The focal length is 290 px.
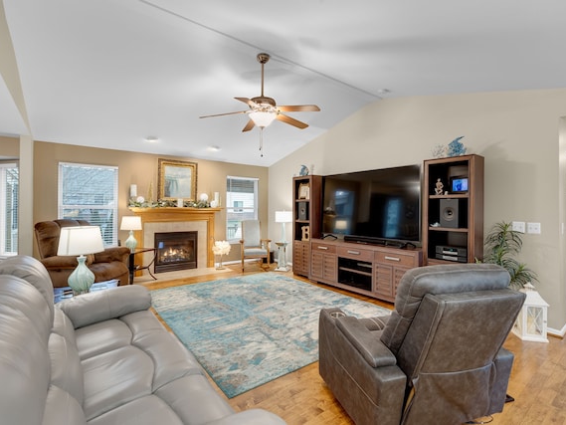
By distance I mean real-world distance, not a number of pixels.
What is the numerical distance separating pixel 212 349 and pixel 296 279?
2.87m

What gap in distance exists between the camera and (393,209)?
420 centimetres

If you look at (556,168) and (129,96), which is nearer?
(556,168)

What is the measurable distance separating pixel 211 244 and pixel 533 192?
5521 millimetres

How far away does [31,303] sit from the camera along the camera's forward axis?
1177mm

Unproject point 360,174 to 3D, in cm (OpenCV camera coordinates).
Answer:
(127, -61, 474)

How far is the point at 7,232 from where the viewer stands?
4.73 metres

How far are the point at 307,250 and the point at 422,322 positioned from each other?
4.09 meters

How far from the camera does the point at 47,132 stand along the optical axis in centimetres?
457

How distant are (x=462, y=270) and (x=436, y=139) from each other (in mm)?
3051

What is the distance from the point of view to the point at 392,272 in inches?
156

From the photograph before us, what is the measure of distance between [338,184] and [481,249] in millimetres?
2365

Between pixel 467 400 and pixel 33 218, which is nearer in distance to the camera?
pixel 467 400

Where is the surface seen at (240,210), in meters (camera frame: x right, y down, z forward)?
(-1.04, -0.05, 7.09)

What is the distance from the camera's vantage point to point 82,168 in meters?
5.23

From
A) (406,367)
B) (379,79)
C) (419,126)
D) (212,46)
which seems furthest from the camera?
(419,126)

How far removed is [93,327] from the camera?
207cm

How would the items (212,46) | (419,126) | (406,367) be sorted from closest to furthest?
(406,367)
(212,46)
(419,126)

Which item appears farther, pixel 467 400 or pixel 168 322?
pixel 168 322

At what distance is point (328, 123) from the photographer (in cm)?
531

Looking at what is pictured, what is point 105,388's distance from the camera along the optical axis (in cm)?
135

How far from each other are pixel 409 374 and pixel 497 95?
3.45 metres

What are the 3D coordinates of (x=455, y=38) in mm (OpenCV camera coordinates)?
(1374, -1388, 2313)
